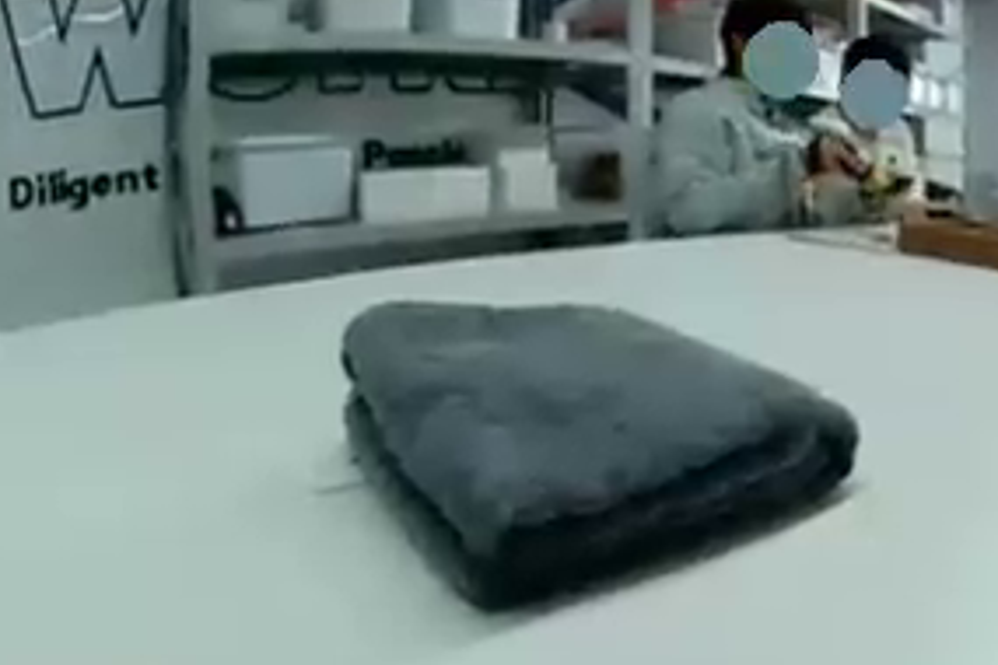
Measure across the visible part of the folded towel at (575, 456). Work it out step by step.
Physical size: about 21.5 cm
Edge pixels: (365, 456), (856, 456)
Apparent size = 856 - 365 = 491 px
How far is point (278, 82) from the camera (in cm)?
231.4
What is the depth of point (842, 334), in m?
0.61
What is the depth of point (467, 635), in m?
0.23
